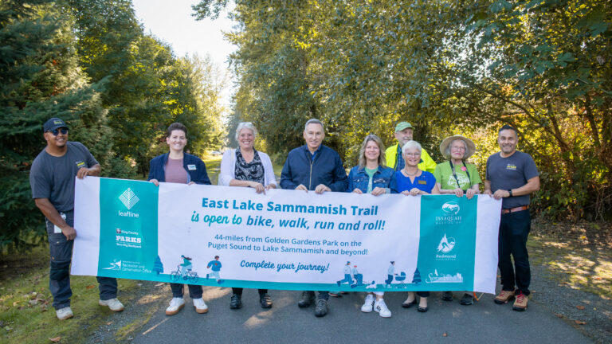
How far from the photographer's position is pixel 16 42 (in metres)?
6.02

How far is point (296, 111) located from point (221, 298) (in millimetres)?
18806

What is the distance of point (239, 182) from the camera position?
4.46 metres

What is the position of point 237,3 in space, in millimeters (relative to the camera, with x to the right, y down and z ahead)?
(-2209, -5401, 12359)

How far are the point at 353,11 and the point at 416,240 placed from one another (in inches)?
267

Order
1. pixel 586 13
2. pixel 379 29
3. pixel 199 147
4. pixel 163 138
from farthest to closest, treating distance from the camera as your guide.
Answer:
pixel 199 147, pixel 163 138, pixel 379 29, pixel 586 13

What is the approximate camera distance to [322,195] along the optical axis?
4434 millimetres

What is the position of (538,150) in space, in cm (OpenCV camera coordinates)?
(619, -58, 1028)

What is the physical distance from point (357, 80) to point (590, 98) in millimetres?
5154

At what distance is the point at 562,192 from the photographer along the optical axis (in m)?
9.41

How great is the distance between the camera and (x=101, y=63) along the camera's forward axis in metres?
21.0

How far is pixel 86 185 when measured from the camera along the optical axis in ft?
14.6

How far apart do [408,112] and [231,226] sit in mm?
7575

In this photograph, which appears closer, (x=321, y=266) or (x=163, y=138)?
(x=321, y=266)

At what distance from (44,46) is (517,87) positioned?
7952mm

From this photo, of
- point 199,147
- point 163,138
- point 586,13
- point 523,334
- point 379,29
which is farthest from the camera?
point 199,147

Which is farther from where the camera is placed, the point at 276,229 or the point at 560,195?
the point at 560,195

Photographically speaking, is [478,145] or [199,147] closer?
[478,145]

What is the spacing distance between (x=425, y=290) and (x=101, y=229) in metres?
3.83

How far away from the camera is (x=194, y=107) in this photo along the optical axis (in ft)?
137

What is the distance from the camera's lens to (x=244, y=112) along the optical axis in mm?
33156

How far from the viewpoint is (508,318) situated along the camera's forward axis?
4.26 metres

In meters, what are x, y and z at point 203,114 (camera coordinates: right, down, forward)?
(-11.76, -6.63, 44.28)
